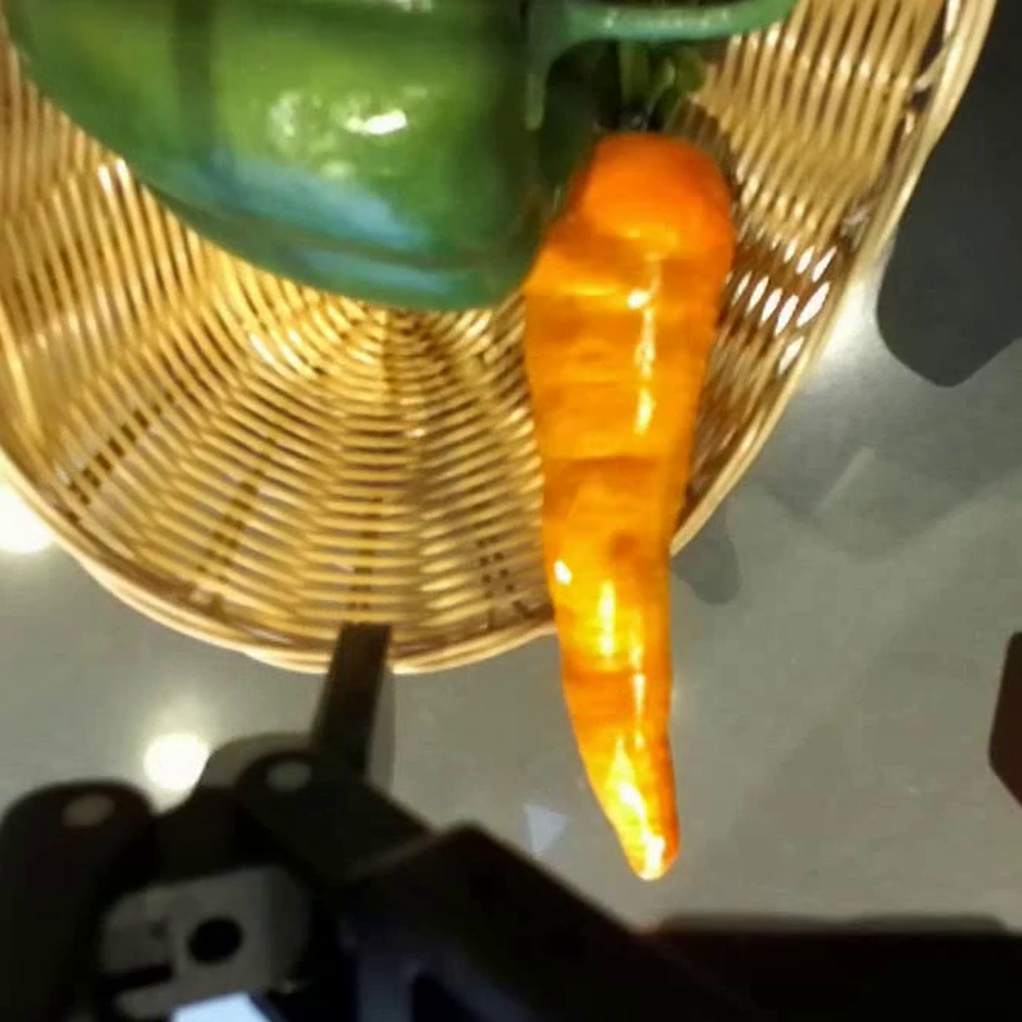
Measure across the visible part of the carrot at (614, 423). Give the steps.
Physical span ≈ 12.1 cm
Edges: (582, 763), (642, 135)
Span in pixels = √((642 − 582)² + (763 − 135)²) = 631 px
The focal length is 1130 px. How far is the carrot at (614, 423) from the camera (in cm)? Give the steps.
Depth = focal length × physical span / span in pixels = 1130 × 12.1 / 631 = 21.7 cm
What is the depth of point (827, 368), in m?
0.282
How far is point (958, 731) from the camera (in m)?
0.364
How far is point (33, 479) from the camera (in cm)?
21.8
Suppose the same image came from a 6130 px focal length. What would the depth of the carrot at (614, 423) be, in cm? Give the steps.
Depth = focal length × physical span / span in pixels = 6130 × 12.1 / 631 = 117.5 cm
